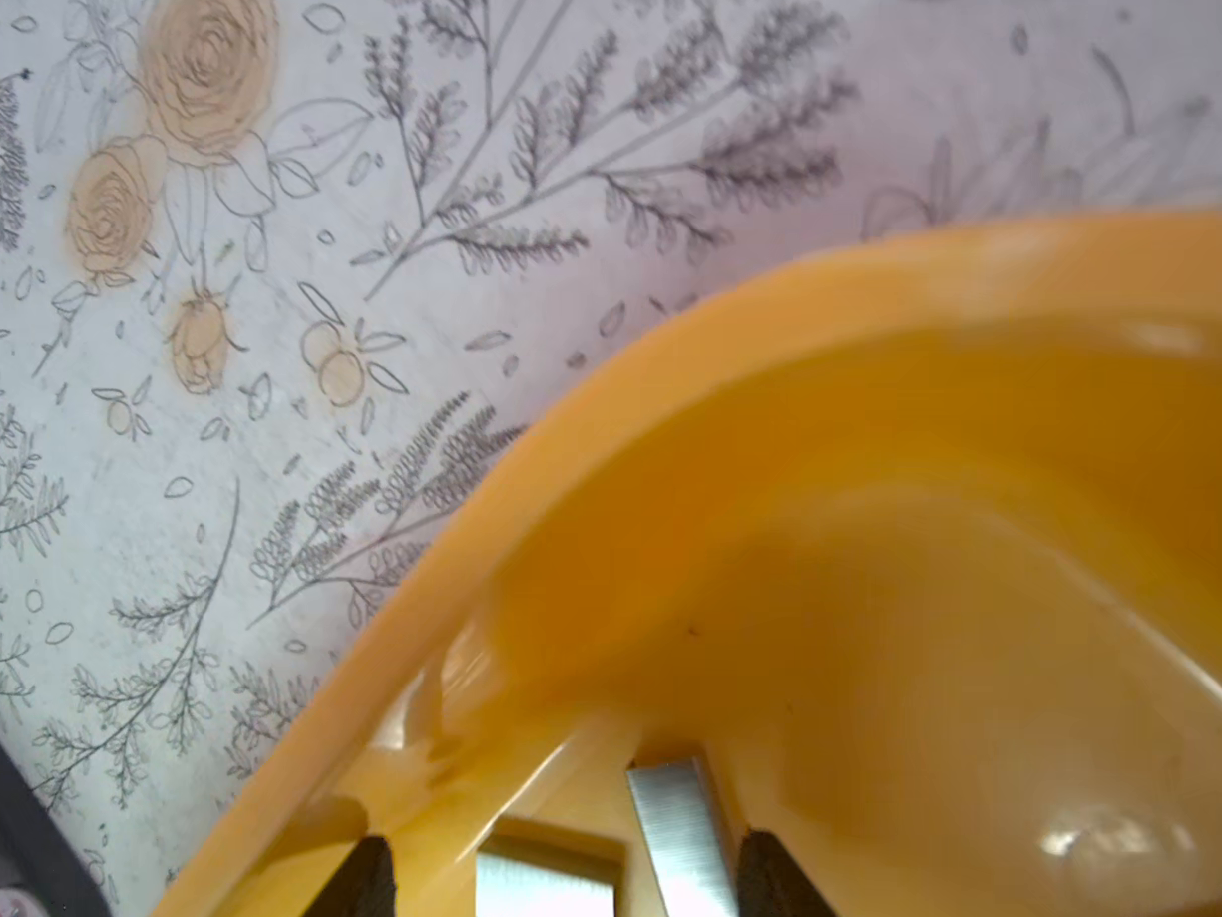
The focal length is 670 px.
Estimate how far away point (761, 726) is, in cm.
10.6
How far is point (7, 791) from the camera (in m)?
0.18
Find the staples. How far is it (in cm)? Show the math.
Location: (546, 895)
Edges: (476, 871), (618, 912)
Apparent span = sqrt((618 - 476)^2 + (912 - 871)^2) = 148 px
True span ≈ 2.6 cm
Depth = focal length * true span / apparent span = 670 * 2.6 / 148 = 11.8 cm
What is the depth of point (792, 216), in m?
0.10
